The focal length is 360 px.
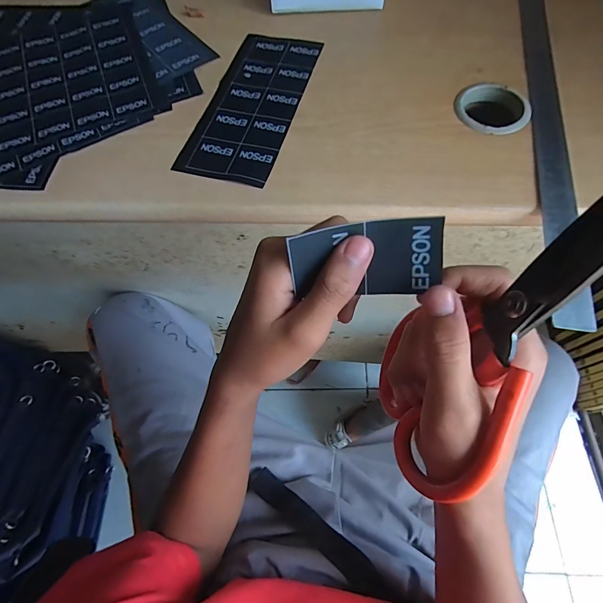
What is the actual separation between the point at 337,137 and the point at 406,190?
84mm

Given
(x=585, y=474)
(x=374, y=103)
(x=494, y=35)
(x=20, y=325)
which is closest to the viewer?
(x=374, y=103)

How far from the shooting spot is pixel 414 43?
0.394 meters

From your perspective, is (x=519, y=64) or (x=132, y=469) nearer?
(x=519, y=64)

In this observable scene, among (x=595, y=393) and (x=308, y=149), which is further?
(x=595, y=393)

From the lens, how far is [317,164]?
0.331m

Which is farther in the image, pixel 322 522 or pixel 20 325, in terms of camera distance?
pixel 20 325

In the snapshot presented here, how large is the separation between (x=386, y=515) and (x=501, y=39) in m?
0.523

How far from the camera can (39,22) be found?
44.4cm

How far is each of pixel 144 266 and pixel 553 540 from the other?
3.401ft

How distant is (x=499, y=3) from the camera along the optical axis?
41.6 centimetres

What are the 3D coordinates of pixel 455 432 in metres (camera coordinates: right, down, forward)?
(0.070, 0.060, 0.166)

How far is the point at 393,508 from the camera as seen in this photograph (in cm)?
39.5

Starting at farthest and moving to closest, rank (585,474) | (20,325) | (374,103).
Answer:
(585,474), (20,325), (374,103)

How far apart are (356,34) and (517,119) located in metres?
0.199

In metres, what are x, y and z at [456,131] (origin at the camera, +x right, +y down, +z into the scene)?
(0.146, -0.160, 0.343)

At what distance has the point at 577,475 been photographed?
2.837 ft

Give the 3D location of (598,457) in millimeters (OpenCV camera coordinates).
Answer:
(734, 385, 902)

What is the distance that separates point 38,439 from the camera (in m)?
0.751

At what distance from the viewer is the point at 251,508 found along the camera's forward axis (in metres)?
0.408

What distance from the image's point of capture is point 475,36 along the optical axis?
39.5 centimetres

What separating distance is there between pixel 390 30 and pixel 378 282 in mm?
364

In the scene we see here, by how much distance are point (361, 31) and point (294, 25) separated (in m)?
0.079
